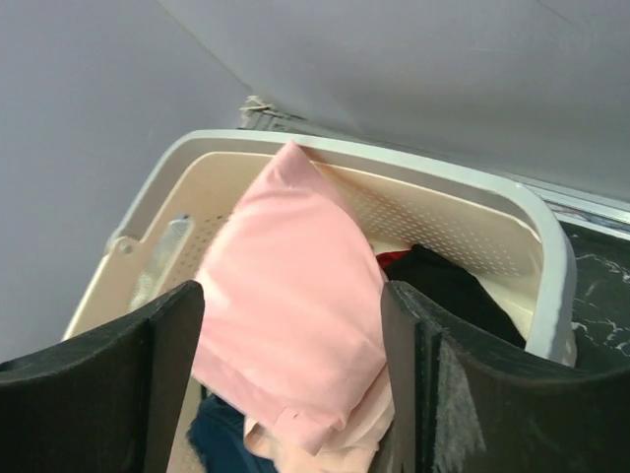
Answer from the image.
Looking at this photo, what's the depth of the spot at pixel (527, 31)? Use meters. That's 0.268 m.
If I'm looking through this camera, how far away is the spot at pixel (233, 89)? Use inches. Around 28.7 in.
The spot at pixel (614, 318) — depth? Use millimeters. The depth is 319 mm.
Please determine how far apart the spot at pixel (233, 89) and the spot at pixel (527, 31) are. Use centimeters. 54.8 cm or so.
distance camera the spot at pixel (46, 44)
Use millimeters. Maybe 542 mm.
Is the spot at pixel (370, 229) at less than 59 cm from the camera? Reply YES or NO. YES
